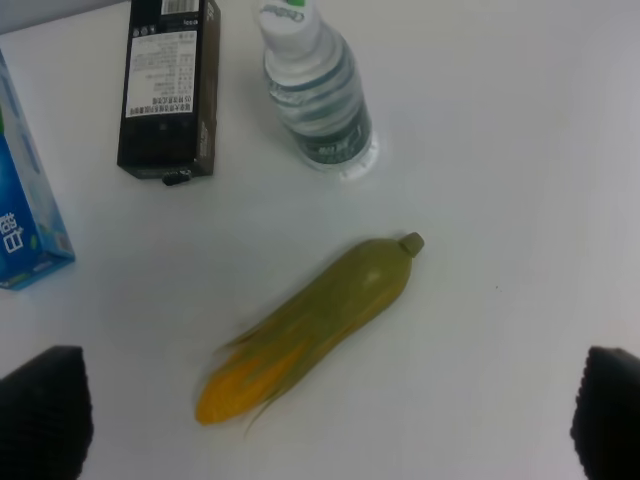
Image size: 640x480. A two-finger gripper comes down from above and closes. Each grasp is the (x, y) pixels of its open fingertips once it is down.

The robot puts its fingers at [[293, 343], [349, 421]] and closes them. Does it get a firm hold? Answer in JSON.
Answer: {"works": false, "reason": "finger_hits_object"}

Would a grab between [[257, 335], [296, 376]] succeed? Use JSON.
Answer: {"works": false, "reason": "too_narrow"}

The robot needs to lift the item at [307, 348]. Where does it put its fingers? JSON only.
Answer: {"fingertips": [[285, 291], [340, 365]]}

